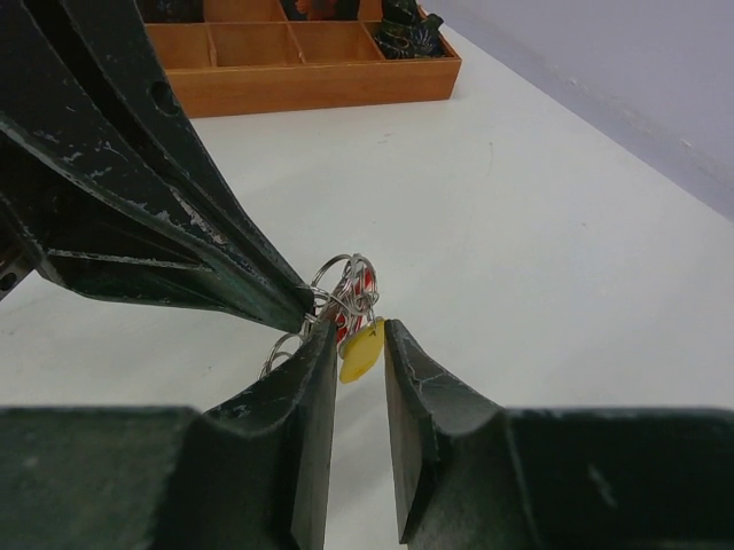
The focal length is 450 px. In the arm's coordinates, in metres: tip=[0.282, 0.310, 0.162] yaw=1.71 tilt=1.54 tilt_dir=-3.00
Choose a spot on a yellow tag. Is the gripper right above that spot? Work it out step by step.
Yellow tag: pixel (362, 348)
Spot straight below the gripper: (351, 360)
Offset right in the picture ≈ 0.005 m
Offset up in the picture ≈ 0.006 m
Picture right, in the arm's axes = (cos(yaw), sin(yaw)) = (cos(1.71), sin(1.71)) = (-0.139, 0.990)
Picture up, in the arm's axes = (-sin(yaw), cos(yaw)) = (-0.990, -0.139)
Move = offset right · picture right + offset up · picture up = 0.005 · (-0.139, 0.990) + 0.006 · (-0.990, -0.139) = (-0.007, 0.004) m
Goal = tip + move = (0.282, 0.310) + (-0.007, 0.004) = (0.275, 0.314) m
Distance to move = √((-0.007)² + 0.004²) = 0.008 m
Lined up (within 0.02 m)? 0.008 < 0.02, so yes
